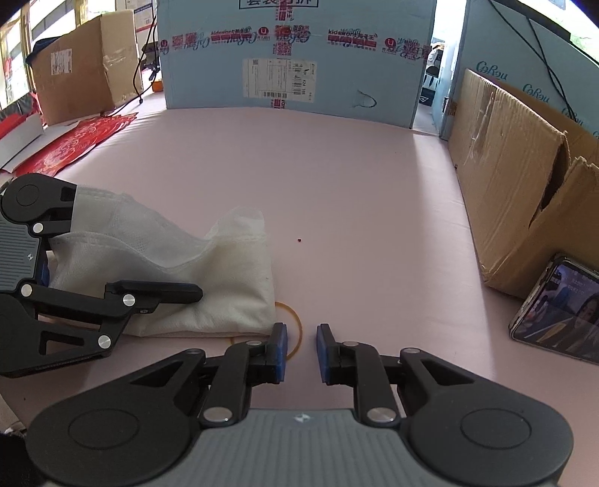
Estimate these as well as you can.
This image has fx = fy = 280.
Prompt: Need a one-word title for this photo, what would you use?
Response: Gripper

Prompt: Is it more than 60 mm from the camera to the brown cardboard box located at (516,195)?
Response: Yes.

Prompt: distance camera the pink table located at (355,210)
Reply in plain English.
Response: 249 mm from the camera.

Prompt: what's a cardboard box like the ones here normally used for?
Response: It's normally used for packing, storing or shipping things.

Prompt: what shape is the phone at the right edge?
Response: rectangular with rounded corners

